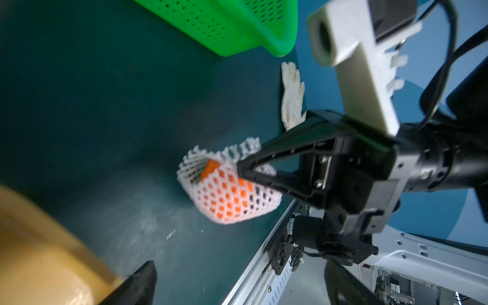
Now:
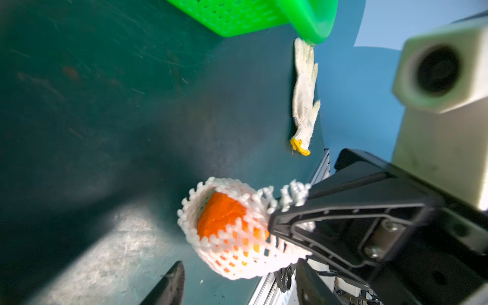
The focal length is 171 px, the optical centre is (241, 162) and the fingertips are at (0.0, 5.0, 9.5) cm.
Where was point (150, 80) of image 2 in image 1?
[172, 80]
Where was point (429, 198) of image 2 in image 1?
[343, 130]
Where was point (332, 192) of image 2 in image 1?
[279, 141]
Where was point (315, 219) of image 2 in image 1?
[267, 162]
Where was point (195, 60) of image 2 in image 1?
[202, 71]
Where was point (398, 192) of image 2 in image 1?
[323, 130]
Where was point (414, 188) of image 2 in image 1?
[334, 126]
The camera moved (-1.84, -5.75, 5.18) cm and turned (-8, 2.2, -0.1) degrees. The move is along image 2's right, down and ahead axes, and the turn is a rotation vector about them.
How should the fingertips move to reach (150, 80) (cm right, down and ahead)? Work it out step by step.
Same point in image 1: (172, 80)
Lens distortion: small, but non-square pixels can throw off triangulation
Depth ≈ 12.3 cm
Right of the camera ≈ -6.6 cm
Down from the camera ≈ -5.5 cm
From the fingertips = (right, down, depth) − fingertips = (-6.6, -5.5, 12.3) − (0.0, 5.0, 9.5) = (-6.6, -10.5, 2.8) cm
Between the fingers? no
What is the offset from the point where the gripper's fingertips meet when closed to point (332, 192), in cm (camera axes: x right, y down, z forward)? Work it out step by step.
Same point in image 1: (279, 141)
Lens distortion: small
Corrected for the turn = (279, 141) rotated by (8, -2.2, 0.1) degrees = (273, 117)
Shift in y = 117 − 192 = -75 px
Pixels from centre = 117 − 162 = -45 px
Depth = (focal length × move down − pixels from centre × move ahead) ÷ shift = (171 × (-5.75) − (-45) × 5.18) ÷ (-75) = (-983.25 − (-233.1)) ÷ (-75) = -750.15 ÷ (-75) = 10.0 cm
Right of the camera ≈ 5.4 cm
Down from the camera ≈ 1.6 cm
From the fingertips = (right, down, depth) − fingertips = (5.4, 1.6, 10.0) − (0.0, 5.0, 9.5) = (5.4, -3.4, 0.5) cm
Between the fingers? no
